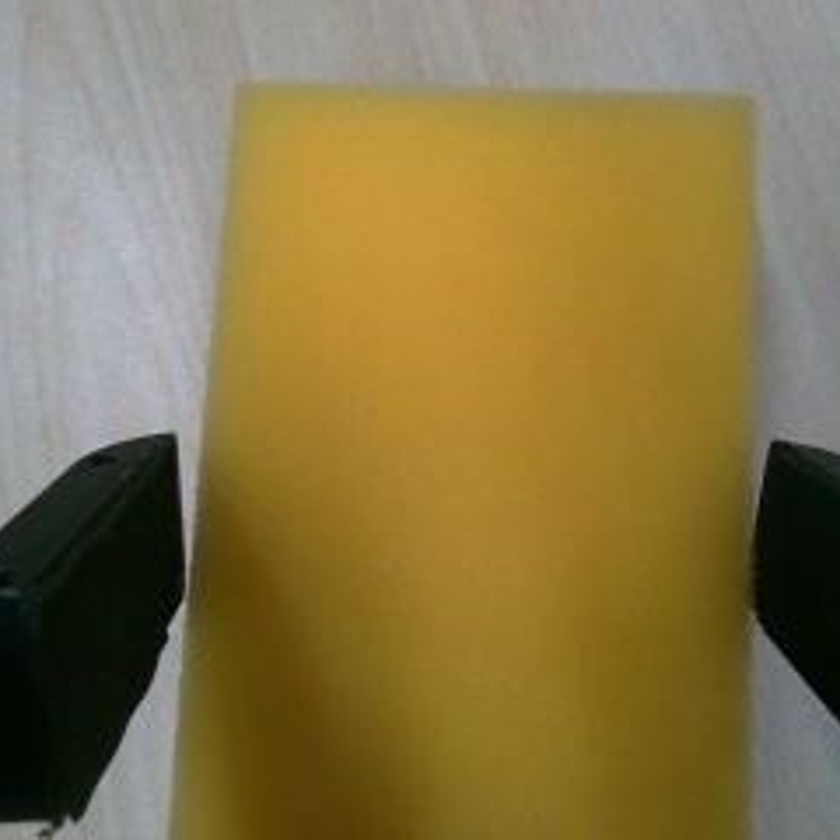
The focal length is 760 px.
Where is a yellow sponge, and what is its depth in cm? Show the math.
Position in the image: (467, 677)
Opposite edges: (205, 462), (748, 470)
Size in the image = √((748 - 205)² + (470 - 462)²) = 543 px
Real size ≈ 5.9 cm
Depth = focal length × real size / size in the image = 760 × 5.9 / 543 = 8.3 cm
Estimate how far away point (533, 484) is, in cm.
9.3
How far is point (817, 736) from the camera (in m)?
0.119
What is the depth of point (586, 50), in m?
0.135
